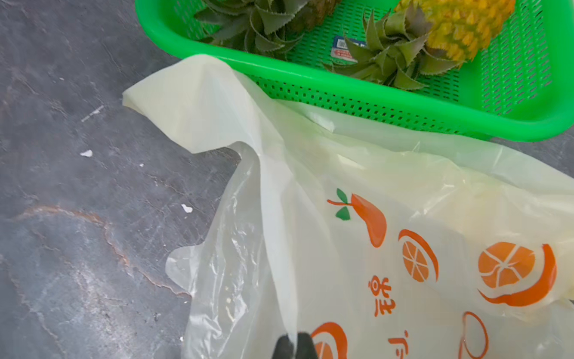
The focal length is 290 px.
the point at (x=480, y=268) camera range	23.2 cm
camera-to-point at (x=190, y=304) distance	24.5 cm
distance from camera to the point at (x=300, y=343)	8.5 cm
